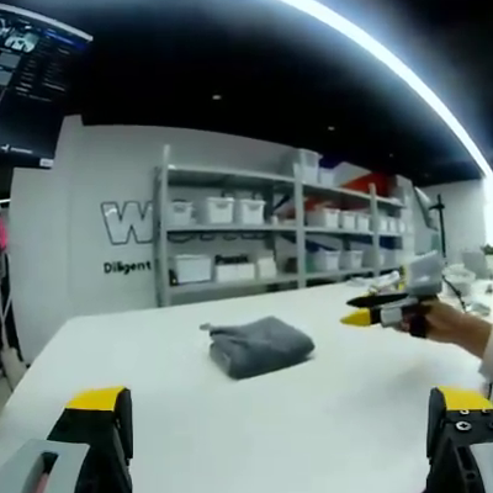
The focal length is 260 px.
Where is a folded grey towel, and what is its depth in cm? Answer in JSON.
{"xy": [260, 346], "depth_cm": 50.5}
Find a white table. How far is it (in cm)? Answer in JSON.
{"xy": [247, 450], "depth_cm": 26.6}
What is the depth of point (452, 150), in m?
3.622
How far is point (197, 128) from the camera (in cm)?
280.9
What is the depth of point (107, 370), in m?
0.459
